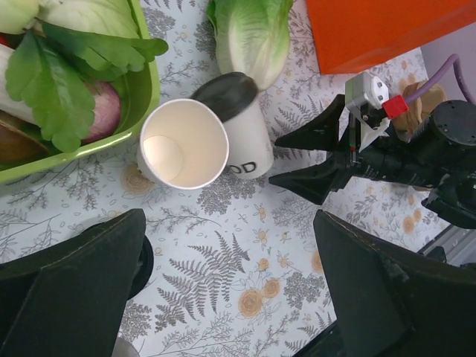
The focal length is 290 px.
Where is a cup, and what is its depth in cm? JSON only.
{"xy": [230, 94], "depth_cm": 31.0}
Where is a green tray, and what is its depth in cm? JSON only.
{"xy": [137, 88], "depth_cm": 32.5}
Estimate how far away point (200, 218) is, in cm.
39.6
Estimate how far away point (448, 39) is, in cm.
66.9
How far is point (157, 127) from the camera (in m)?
0.314
